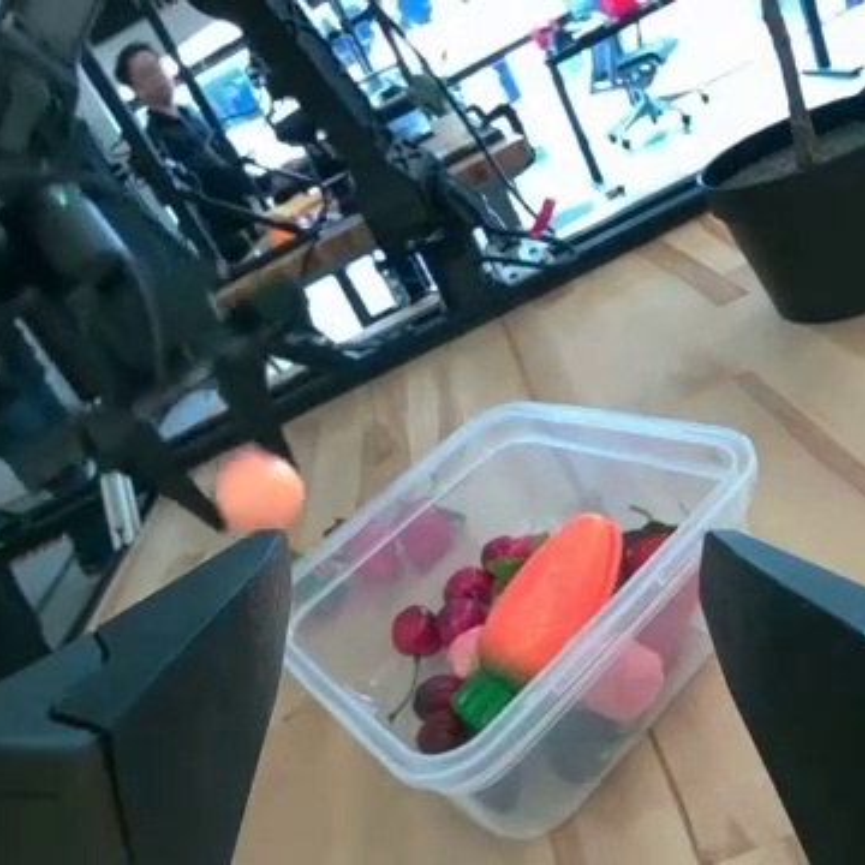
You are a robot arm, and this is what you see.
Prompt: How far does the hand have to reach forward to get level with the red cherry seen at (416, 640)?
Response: 20.9 centimeters

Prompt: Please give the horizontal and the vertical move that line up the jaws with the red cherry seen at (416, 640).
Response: 2.5 centimeters left, 16.0 centimeters down

